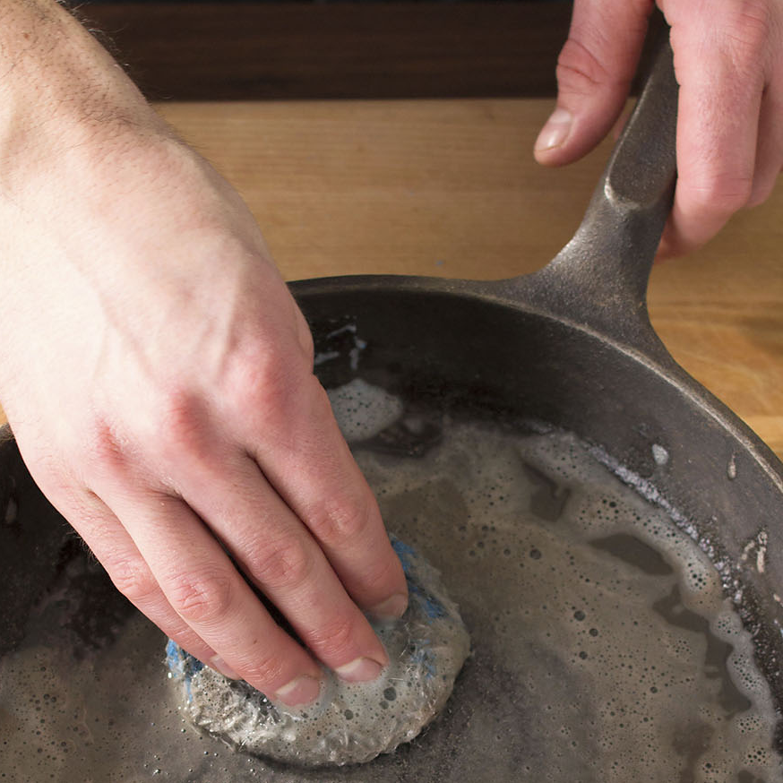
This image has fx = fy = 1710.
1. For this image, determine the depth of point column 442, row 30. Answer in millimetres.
584mm
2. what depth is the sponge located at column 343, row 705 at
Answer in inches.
18.5in
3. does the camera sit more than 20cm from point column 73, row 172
Yes
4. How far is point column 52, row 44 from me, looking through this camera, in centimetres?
41.9cm
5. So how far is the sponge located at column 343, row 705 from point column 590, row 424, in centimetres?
11.8cm
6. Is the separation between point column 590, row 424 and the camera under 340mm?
No
